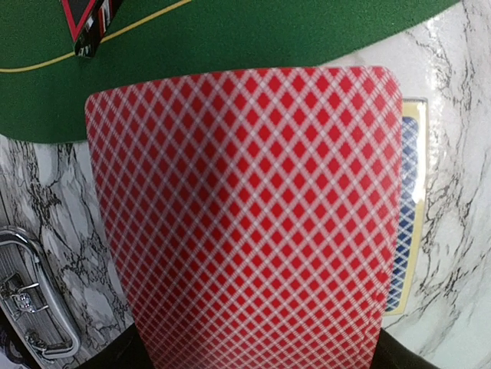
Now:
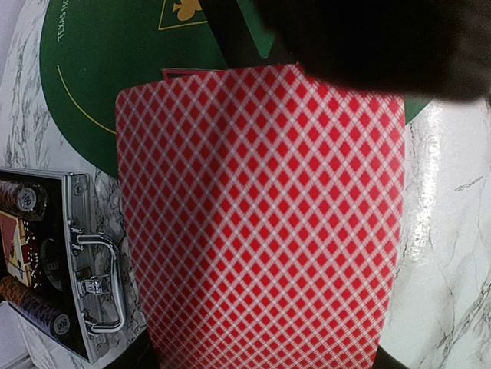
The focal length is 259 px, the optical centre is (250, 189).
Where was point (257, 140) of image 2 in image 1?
moved
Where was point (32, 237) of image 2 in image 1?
out of view
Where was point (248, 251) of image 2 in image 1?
moved
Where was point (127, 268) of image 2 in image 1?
[59, 271]
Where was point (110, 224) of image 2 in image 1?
[24, 210]
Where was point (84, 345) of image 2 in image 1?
out of view
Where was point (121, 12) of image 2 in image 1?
out of view
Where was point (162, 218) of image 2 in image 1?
moved
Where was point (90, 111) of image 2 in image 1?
out of view
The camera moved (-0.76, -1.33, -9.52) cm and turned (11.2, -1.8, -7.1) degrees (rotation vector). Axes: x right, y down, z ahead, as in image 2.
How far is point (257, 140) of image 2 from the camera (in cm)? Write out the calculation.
Same point in image 1: it moved, so can't triangulate
Depth ~ 4.9 cm
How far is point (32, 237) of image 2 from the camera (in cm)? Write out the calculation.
Same point in image 1: out of view, so can't triangulate
Depth ~ 22.3 cm
